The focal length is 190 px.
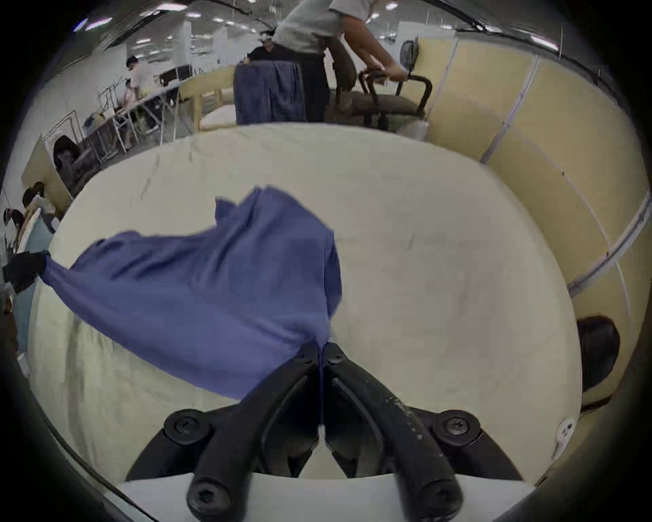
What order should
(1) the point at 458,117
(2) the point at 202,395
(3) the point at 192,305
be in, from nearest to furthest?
(2) the point at 202,395
(3) the point at 192,305
(1) the point at 458,117

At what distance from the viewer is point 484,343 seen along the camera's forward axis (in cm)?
20.1

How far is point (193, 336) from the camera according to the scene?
0.185 metres

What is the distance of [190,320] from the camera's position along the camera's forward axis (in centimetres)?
19.3

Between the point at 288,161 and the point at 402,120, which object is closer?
the point at 288,161

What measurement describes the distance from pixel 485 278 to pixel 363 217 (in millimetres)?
243

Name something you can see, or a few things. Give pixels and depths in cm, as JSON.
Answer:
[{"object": "table", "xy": [423, 247], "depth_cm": 28.0}]

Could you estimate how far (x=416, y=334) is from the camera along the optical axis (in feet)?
0.678

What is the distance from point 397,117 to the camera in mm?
1249

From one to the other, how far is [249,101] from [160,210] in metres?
0.543

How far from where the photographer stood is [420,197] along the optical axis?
353mm

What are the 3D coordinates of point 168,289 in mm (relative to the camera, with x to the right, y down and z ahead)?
(-214, 37, 203)

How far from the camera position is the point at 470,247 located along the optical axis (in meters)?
0.295

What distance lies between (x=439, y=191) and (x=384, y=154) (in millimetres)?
171

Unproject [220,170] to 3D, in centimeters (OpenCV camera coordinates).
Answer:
(-22.9, -19.6, 34.6)

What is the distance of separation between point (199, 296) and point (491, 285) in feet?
1.477

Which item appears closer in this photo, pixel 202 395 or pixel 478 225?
pixel 202 395

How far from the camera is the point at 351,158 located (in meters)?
0.404
